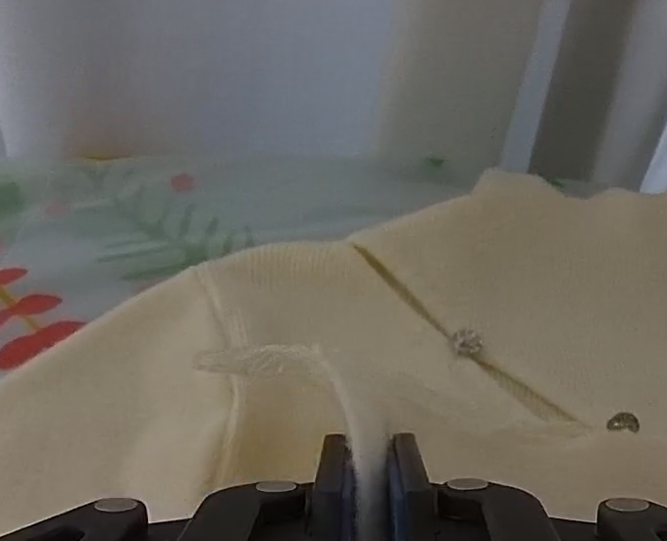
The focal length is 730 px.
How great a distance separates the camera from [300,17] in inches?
10.95

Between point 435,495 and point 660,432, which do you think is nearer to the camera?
point 435,495

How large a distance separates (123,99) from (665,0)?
24.0cm

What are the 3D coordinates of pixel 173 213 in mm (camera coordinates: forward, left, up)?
(273, 61, 22)

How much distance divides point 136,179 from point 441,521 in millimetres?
218

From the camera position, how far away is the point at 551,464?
0.174m

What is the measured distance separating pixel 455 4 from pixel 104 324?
17.5 cm

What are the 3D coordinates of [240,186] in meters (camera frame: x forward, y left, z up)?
(0.288, 0.037, 0.033)

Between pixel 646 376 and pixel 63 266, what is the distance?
20.2cm

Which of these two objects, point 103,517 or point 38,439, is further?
point 38,439

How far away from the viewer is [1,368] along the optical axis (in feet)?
0.714

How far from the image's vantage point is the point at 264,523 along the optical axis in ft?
0.317

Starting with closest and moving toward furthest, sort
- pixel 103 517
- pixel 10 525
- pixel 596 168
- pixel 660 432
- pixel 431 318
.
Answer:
pixel 103 517 < pixel 10 525 < pixel 660 432 < pixel 431 318 < pixel 596 168

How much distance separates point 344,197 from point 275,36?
0.071m

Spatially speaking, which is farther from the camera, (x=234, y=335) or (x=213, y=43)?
(x=213, y=43)

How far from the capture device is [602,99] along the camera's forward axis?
1.038ft

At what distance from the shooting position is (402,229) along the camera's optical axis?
0.825ft

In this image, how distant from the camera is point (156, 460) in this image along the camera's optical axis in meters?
0.188

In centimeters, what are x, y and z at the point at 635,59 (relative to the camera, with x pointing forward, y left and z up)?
(30.3, -13.6, 9.6)

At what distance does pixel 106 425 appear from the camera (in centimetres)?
19.7

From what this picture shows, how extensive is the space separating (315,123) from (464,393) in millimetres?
146

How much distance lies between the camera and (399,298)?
9.30 inches

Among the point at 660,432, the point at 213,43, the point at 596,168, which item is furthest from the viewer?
the point at 596,168
